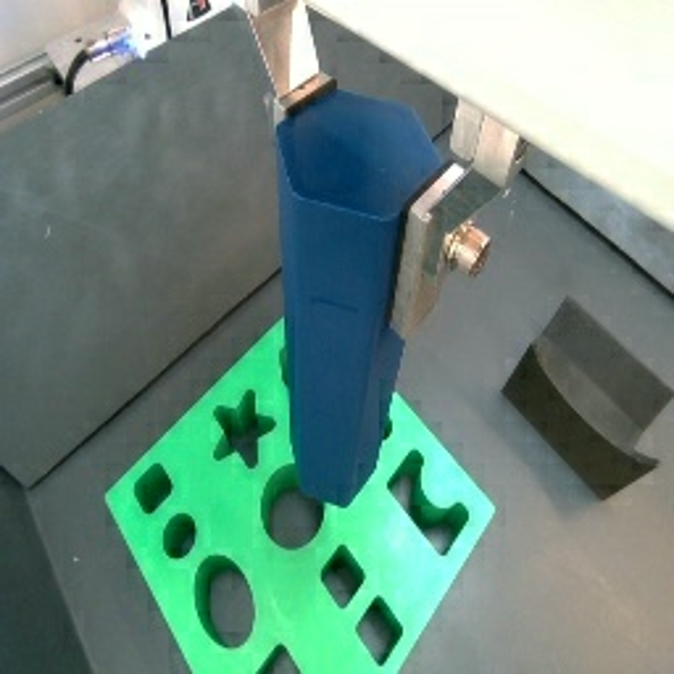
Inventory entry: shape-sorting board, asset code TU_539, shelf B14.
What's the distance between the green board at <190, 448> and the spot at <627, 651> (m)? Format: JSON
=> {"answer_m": 0.388}
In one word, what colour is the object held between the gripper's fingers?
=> Blue
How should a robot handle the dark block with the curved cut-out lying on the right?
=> Grip it across its flat sides
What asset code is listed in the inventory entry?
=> The listed asset code is TU_539.
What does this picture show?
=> A gripper holds a long blue hexagonal object above a green board with variously shaped holes, with a dark curved block lying on the grey surface to the right.
